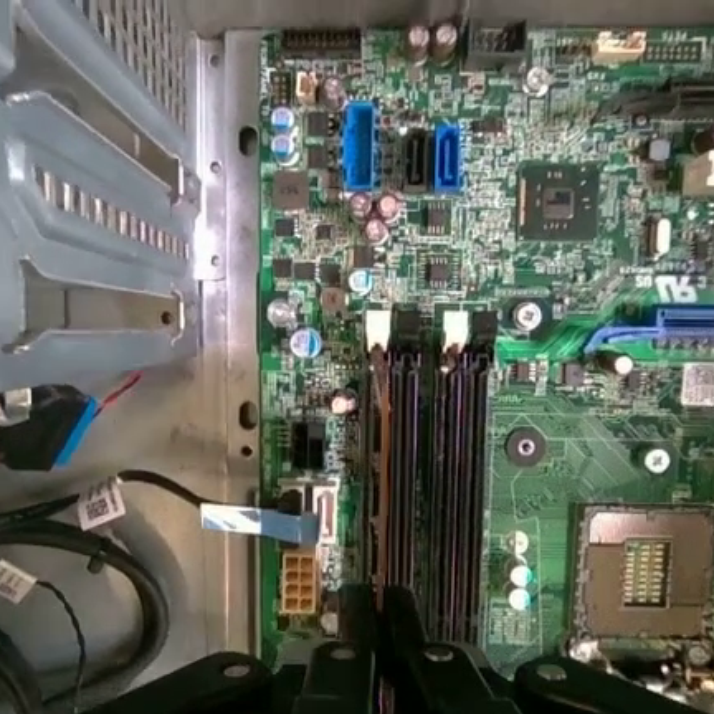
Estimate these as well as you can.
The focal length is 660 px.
Teleop here, how wide is the square metal CPU socket near <647, 557> so I can set the jaws (m)? A rough figure will do.
0.04 m
Distance of the green motherboard near <620, 499> from the lens (m)? A rough figure will do.
Roughly 0.20 m.
How far away from the viewer does the square metal CPU socket near <647, 557> sit (m)? A rough figure will do.
Estimated at 0.20 m.
